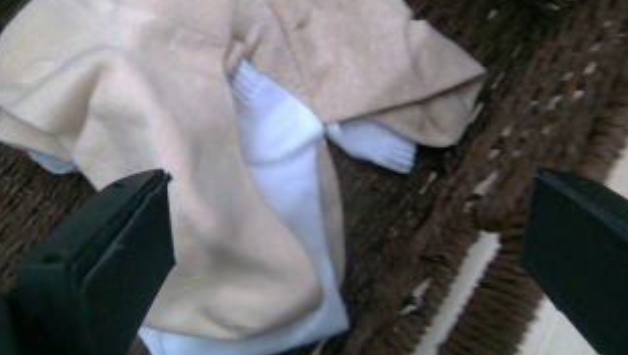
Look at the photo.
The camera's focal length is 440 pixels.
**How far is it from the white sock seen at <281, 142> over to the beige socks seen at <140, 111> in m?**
0.069

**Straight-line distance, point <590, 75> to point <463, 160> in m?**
0.061

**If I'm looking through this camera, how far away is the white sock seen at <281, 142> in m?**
0.206

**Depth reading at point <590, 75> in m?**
0.161

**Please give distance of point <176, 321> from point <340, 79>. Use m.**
0.132

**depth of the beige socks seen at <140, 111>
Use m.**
0.158

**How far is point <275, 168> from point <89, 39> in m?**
0.095

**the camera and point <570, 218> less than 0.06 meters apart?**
no

